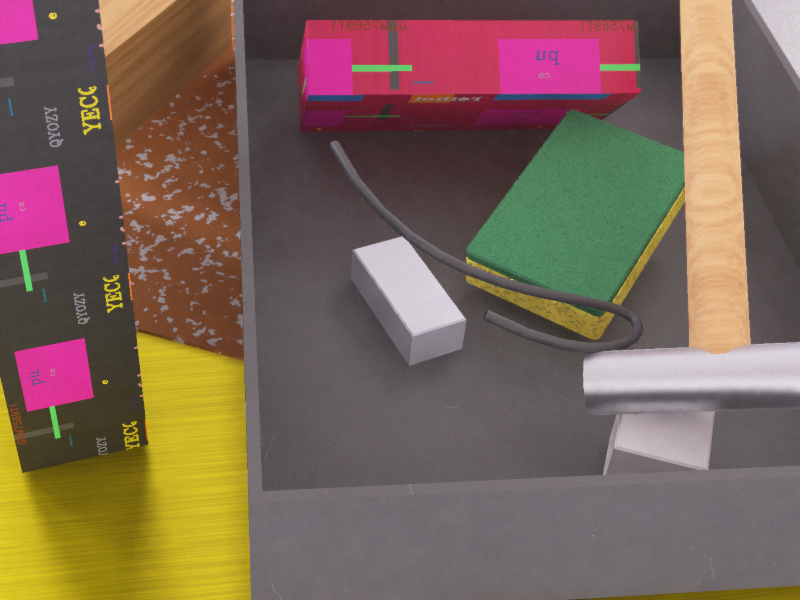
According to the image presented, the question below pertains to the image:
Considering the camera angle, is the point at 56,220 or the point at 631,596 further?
the point at 631,596

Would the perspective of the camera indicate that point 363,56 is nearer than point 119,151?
Yes

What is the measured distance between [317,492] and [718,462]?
209mm

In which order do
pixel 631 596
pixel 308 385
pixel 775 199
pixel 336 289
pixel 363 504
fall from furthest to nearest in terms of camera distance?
1. pixel 775 199
2. pixel 336 289
3. pixel 308 385
4. pixel 631 596
5. pixel 363 504

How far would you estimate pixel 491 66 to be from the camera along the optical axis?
0.628m

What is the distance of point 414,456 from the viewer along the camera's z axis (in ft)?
1.770

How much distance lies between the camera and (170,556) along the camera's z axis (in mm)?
499

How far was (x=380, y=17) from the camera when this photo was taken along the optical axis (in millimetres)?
749

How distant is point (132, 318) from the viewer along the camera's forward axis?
48.2 cm

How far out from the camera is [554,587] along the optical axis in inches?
19.19

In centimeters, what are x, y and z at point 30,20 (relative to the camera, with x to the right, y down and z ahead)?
(-11.6, -8.8, 38.2)

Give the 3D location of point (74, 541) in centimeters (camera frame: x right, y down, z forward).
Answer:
(-13.4, 9.9, 50.1)

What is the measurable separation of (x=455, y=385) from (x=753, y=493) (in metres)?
0.160

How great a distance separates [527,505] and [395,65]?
0.266 meters

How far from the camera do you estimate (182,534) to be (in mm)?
507

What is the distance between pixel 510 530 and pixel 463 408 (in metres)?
0.112

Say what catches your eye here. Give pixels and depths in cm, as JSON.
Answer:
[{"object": "box", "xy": [463, 73], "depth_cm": 62.6}]

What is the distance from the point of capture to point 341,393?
0.563m
